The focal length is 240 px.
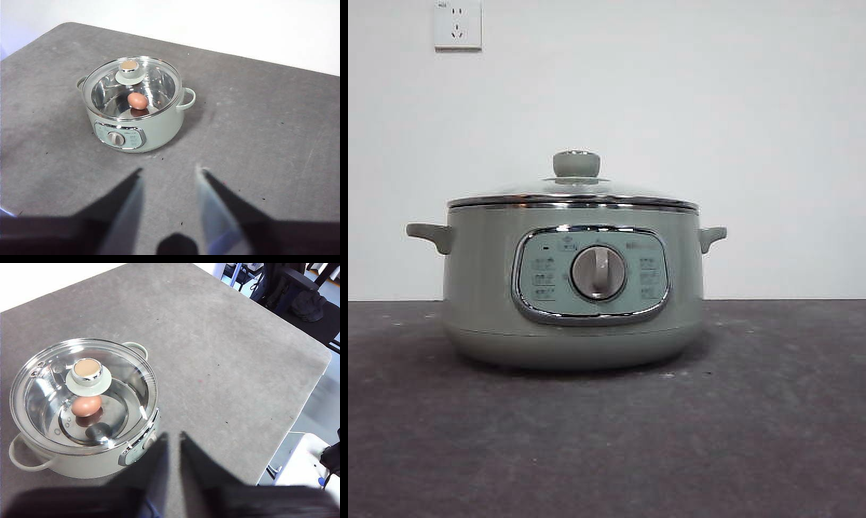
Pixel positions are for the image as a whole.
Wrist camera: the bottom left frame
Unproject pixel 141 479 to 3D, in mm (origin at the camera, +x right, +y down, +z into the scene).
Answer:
(-11, 30, 82)

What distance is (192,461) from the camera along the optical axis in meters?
0.094

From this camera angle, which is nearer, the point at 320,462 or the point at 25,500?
the point at 25,500

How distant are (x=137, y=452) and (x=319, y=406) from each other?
5.696 feet

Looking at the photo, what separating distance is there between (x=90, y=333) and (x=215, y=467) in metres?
0.672

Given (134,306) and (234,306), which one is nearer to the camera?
(134,306)

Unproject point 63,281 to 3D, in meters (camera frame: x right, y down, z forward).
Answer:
(-0.354, -0.351, 0.777)

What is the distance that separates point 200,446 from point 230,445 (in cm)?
7.4

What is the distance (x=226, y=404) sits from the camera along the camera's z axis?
0.624 meters

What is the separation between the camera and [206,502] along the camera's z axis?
0.066 meters

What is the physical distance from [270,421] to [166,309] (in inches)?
18.87

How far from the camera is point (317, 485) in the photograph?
1.728 feet

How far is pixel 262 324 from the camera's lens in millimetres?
845

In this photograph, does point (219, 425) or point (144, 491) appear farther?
point (219, 425)

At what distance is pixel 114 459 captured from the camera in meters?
0.395

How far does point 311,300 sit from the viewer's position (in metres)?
1.510

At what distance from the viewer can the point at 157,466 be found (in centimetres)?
9.1
